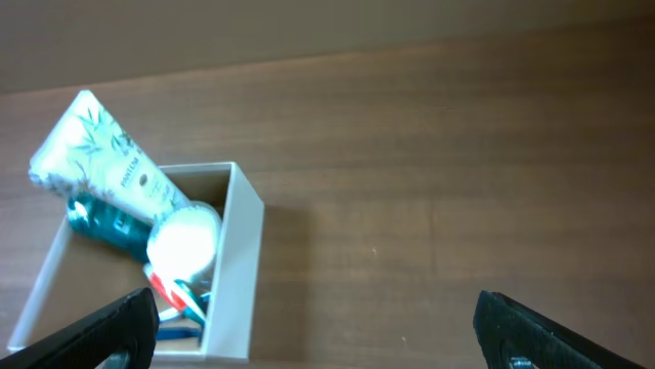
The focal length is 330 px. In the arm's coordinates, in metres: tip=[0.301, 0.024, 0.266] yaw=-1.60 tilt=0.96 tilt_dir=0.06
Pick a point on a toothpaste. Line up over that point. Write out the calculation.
Toothpaste: at (89, 159)
Spot straight below the gripper: (358, 356)
Offset right in the picture ≈ -0.210 m
Offset up in the picture ≈ 0.135 m
Picture right, in the arm's axes = (cos(yaw), sin(yaw)) = (cos(-1.60), sin(-1.60)) = (-0.029, -1.000)
Picture up, in the arm's axes = (-sin(yaw), cos(yaw)) = (1.000, -0.029)
Move = offset right * picture right + offset up * picture up = -0.210 * (-0.029, -1.000) + 0.135 * (1.000, -0.029) = (0.141, 0.206) m
Goal = tip + move = (0.301, 0.024) + (0.141, 0.206) = (0.442, 0.230) m
Distance to move = sqrt(0.141^2 + 0.206^2) = 0.250 m
Lined up already (within 0.02 m)? 0.250 >= 0.02, so no
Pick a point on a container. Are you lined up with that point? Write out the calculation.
Container: at (89, 275)
Spot straight below the gripper: (358, 356)
Offset right in the picture ≈ -0.296 m
Offset up in the picture ≈ 0.076 m
Picture right, in the arm's axes = (cos(yaw), sin(yaw)) = (cos(-1.60), sin(-1.60)) = (-0.029, -1.000)
Picture up, in the arm's axes = (-sin(yaw), cos(yaw)) = (1.000, -0.029)
Move = offset right * picture right + offset up * picture up = -0.296 * (-0.029, -1.000) + 0.076 * (1.000, -0.029) = (0.085, 0.294) m
Goal = tip + move = (0.301, 0.024) + (0.085, 0.294) = (0.386, 0.318) m
Distance to move = sqrt(0.085^2 + 0.294^2) = 0.306 m
Lined up (within 0.02 m)? 0.306 >= 0.02, so no
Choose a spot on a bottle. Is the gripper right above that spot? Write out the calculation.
Bottle: at (96, 218)
Spot straight below the gripper: (358, 356)
Offset right in the picture ≈ -0.243 m
Offset up in the picture ≈ 0.111 m
Picture right, in the arm's axes = (cos(yaw), sin(yaw)) = (cos(-1.60), sin(-1.60)) = (-0.029, -1.000)
Picture up, in the arm's axes = (-sin(yaw), cos(yaw)) = (1.000, -0.029)
Move = offset right * picture right + offset up * picture up = -0.243 * (-0.029, -1.000) + 0.111 * (1.000, -0.029) = (0.118, 0.240) m
Goal = tip + move = (0.301, 0.024) + (0.118, 0.240) = (0.419, 0.264) m
Distance to move = sqrt(0.118^2 + 0.240^2) = 0.267 m
Lined up (within 0.02 m)? 0.267 >= 0.02, so no
